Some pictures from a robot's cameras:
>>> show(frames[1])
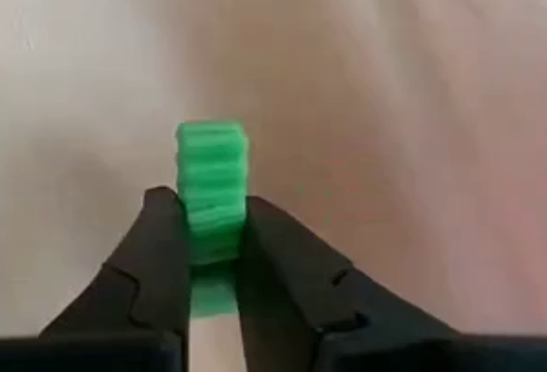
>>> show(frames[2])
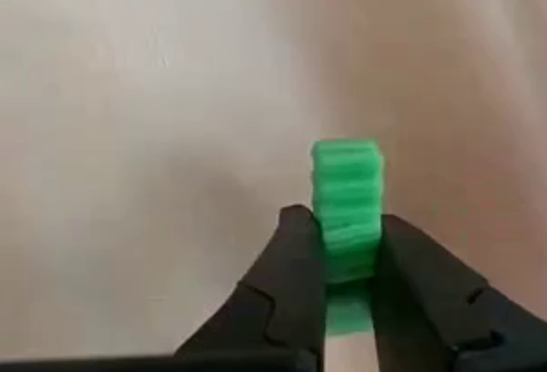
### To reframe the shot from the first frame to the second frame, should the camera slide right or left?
Left

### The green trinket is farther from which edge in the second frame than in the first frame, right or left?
Left

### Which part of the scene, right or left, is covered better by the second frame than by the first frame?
Left

